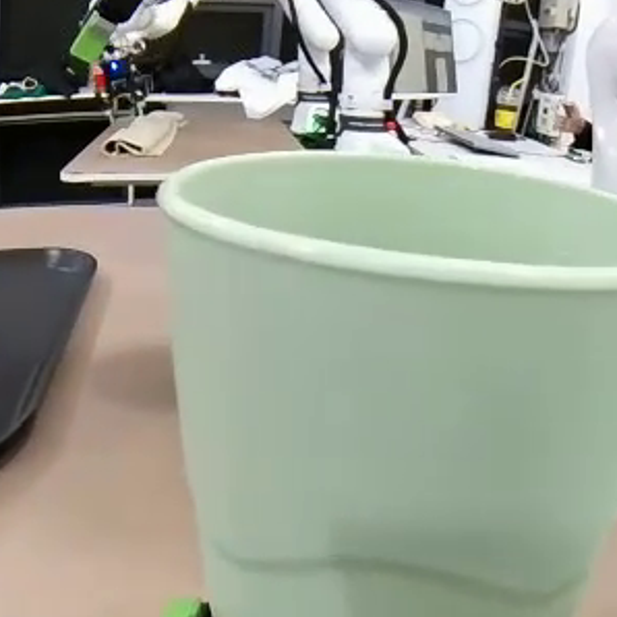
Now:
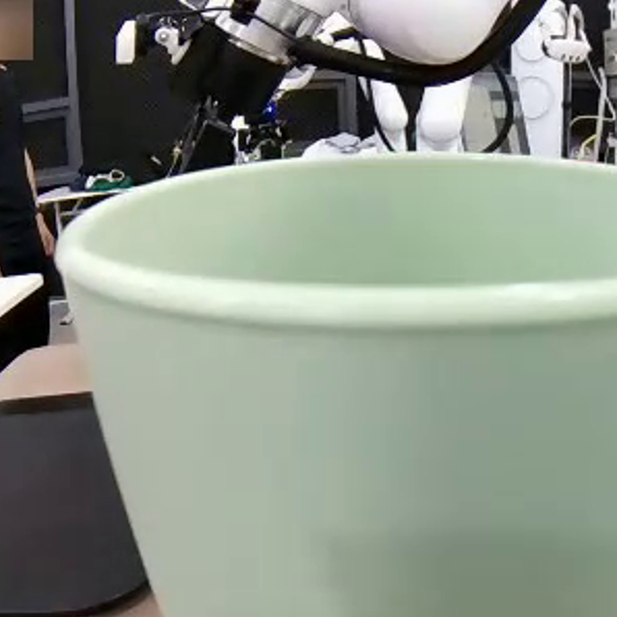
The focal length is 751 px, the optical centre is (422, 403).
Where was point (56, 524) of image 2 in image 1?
out of view
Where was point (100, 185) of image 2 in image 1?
[12, 93]
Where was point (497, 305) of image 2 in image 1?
moved
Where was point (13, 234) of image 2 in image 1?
out of view
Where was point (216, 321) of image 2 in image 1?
moved
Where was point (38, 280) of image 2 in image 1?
out of view
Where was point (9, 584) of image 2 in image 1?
out of view
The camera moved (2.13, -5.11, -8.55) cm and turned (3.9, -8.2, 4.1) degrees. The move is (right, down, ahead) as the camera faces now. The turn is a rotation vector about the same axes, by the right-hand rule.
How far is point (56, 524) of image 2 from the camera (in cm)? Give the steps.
Match in image 1: out of view, so can't triangulate
Depth by eye ≈ 48.0 cm
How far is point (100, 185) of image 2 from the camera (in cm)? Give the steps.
Match in image 1: (12, 93)
Lens distortion: too large to triangulate
Depth by eye ≈ 393.3 cm
